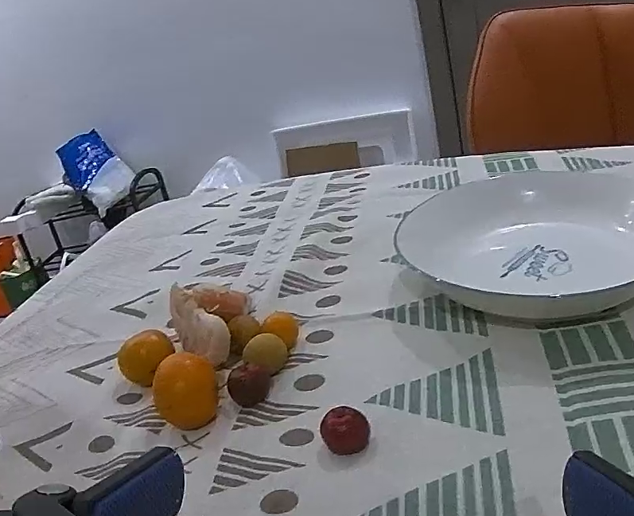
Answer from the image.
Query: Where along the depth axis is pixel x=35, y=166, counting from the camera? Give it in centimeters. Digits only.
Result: 227.3
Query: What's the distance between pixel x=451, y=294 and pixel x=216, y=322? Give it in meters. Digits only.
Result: 0.145
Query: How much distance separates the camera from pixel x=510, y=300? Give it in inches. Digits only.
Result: 12.7
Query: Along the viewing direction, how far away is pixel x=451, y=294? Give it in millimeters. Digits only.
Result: 355
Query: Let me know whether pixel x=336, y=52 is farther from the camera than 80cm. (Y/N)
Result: Y
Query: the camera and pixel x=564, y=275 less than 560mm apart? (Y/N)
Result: Y
